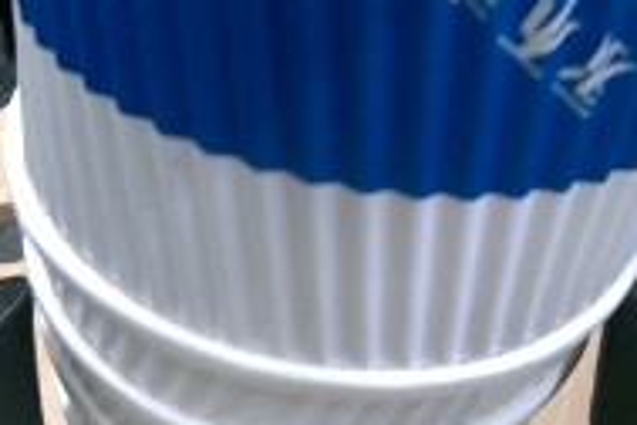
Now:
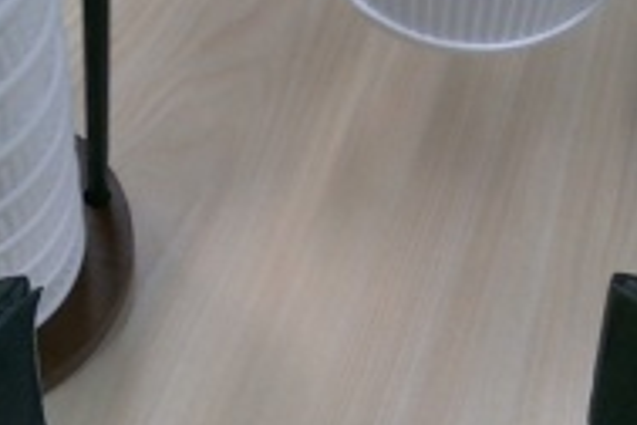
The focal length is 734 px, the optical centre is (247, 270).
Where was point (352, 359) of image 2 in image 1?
out of view
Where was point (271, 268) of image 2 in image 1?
out of view
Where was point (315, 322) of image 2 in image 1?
out of view
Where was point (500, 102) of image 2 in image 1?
out of view
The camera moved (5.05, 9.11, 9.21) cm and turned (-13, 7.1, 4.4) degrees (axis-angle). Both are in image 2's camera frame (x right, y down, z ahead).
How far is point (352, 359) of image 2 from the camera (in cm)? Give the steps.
Match in image 1: out of view, so can't triangulate
Depth by eye ≈ 23.3 cm
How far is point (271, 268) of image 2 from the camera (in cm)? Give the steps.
Match in image 1: out of view, so can't triangulate
Depth by eye ≈ 24.4 cm
